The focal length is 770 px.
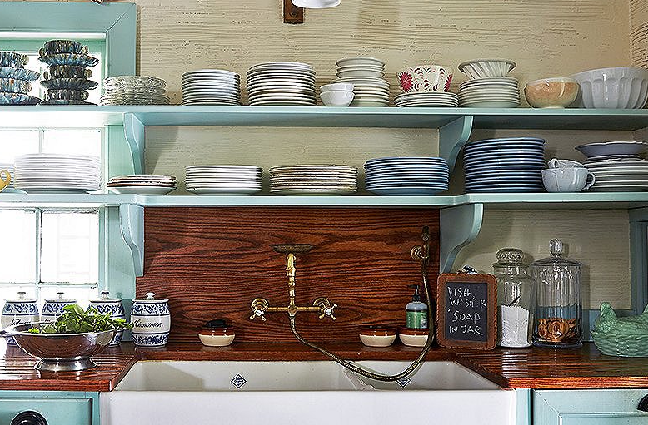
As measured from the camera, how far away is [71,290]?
2709 millimetres

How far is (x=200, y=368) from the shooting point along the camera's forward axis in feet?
7.86

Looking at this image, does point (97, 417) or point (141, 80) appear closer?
point (97, 417)

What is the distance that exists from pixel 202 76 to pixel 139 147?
1.12ft

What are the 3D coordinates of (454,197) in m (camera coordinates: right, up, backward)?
(0.41, 0.05, -2.40)

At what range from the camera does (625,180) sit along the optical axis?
2434mm

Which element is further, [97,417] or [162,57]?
[162,57]

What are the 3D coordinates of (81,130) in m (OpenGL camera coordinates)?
(-0.87, 0.30, -2.73)

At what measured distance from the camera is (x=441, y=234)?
2.68 meters

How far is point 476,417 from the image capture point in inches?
75.7

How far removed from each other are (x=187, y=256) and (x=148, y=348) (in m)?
0.35

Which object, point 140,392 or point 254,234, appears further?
point 254,234

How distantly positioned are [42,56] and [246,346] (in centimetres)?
116

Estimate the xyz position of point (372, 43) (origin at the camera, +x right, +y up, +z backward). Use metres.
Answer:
(0.17, 0.60, -2.75)

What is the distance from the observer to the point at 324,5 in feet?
7.44

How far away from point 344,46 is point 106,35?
84cm

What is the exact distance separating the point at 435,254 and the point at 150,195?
1.00 metres

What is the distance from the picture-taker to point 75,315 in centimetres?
218

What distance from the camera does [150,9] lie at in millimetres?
2684

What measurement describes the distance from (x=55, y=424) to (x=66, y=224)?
973 mm

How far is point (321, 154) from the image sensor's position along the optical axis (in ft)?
8.93
